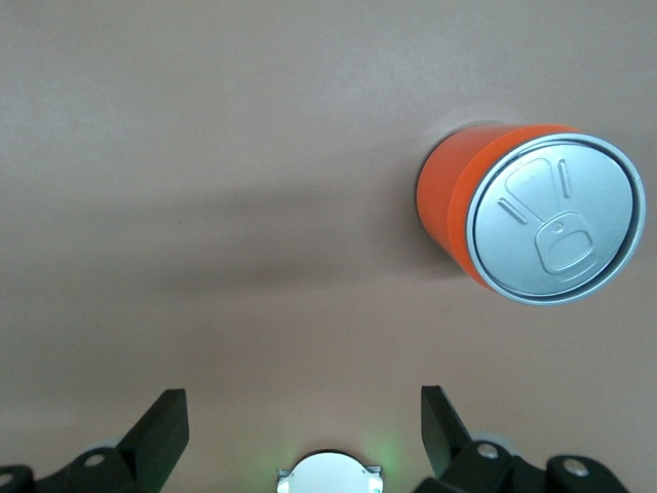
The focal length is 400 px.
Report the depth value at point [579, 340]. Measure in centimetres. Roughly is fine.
63 cm
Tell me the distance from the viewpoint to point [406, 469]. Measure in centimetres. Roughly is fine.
71 cm
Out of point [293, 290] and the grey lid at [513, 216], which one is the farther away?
point [293, 290]
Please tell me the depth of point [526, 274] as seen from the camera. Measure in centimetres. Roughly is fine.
38 cm
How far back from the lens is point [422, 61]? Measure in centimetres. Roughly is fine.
52 cm
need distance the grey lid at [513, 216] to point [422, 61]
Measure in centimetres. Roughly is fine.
26 cm
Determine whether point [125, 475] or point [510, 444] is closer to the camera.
point [125, 475]
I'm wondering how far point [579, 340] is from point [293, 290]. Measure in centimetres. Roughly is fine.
46 cm
